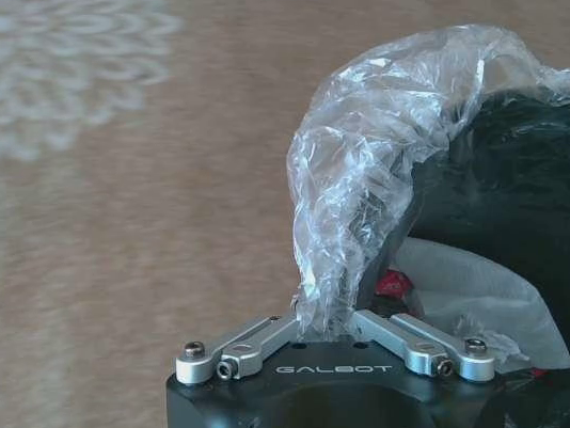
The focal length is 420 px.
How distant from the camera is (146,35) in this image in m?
0.592

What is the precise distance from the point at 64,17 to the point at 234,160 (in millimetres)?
322

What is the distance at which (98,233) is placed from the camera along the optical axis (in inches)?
18.37

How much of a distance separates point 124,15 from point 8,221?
33.3 centimetres

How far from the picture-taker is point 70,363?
40.9 cm

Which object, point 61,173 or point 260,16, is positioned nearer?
point 61,173

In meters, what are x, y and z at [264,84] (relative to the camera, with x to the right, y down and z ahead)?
(-0.029, -0.180, 0.584)

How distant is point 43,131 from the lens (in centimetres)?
50.8

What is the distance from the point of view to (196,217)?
49.0 centimetres

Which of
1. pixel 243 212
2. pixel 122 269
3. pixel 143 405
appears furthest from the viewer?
pixel 243 212

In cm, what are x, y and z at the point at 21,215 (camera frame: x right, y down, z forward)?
(-28.5, 0.1, 46.2)

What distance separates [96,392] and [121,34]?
45.9cm

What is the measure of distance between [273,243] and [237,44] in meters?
0.309

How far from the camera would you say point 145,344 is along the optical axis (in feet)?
1.399

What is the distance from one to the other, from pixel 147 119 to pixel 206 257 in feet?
0.657

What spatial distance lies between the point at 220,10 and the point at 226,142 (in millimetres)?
237

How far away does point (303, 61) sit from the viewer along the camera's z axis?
61.2 centimetres

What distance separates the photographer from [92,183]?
0.490 meters

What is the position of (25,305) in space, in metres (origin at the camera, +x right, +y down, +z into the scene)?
(-0.259, 0.091, 0.425)

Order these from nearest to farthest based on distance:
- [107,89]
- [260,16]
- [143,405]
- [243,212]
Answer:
[143,405] < [243,212] < [107,89] < [260,16]

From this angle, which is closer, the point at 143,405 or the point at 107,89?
the point at 143,405

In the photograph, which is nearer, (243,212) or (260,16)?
(243,212)

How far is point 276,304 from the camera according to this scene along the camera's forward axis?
46.2cm
